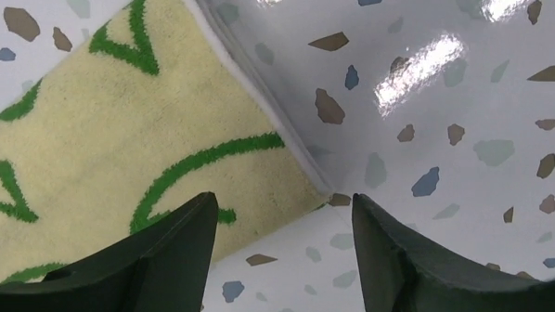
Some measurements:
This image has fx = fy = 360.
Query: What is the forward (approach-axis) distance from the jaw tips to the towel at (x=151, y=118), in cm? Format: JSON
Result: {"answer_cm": 4}
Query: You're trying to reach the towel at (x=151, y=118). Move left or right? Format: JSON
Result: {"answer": "left"}
